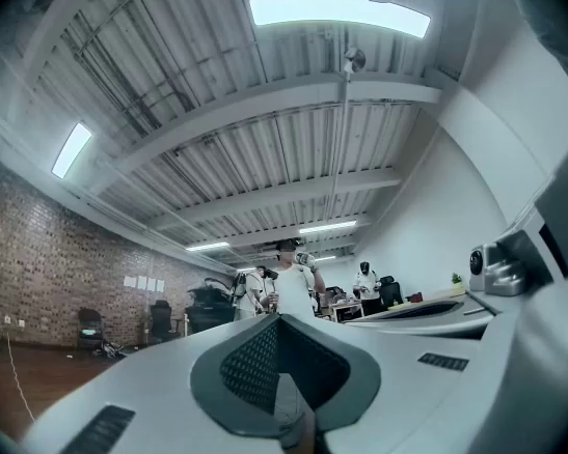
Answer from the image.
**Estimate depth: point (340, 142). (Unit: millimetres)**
1698

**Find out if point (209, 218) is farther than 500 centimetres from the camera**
no

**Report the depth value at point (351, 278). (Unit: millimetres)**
4791

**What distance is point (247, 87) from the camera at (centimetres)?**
129.4

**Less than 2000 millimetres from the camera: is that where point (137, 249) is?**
no

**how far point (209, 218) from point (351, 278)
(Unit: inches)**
179.7

